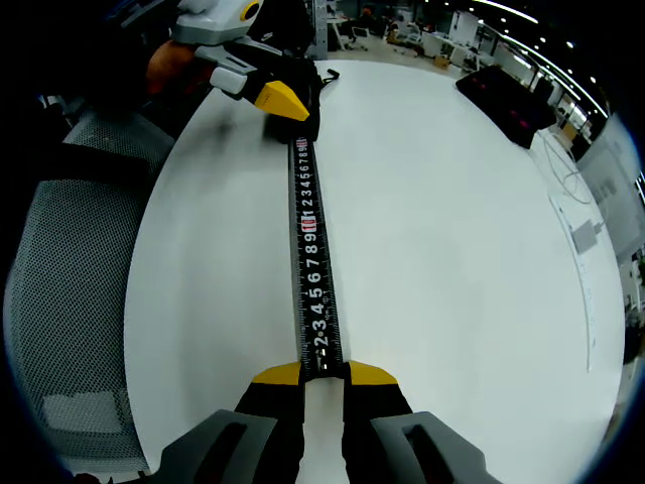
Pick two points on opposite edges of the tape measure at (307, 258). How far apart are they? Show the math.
Physical size ≈ 2.2 cm
Endpoints: (293, 260), (329, 256)
Size in the image = √((329 − 293)² + (260 − 256)²) = 36 px
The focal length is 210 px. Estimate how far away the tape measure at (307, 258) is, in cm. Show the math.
Distance = focal length × physical size / size in the image = 210 × 2.2 / 36 = 12.8 cm
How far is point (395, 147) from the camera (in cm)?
19.9
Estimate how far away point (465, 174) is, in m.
0.187
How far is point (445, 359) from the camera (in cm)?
12.3
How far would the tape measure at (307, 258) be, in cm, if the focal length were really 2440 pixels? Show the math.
Distance = focal length × physical size / size in the image = 2440 × 2.2 / 36 = 149.1 cm
